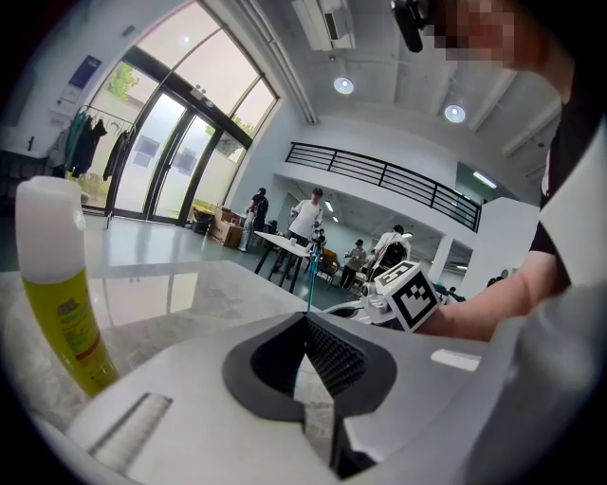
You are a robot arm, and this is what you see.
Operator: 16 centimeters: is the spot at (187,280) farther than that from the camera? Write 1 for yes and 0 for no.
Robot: 1
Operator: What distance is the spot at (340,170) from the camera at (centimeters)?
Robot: 379.0 centimeters
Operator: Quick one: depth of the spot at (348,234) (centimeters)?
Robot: 680.2 centimeters
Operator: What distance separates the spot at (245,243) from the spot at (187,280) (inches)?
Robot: 117.6 inches
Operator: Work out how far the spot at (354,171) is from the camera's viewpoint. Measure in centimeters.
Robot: 362.9 centimeters
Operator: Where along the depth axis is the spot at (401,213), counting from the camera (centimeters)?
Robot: 307.0 centimeters
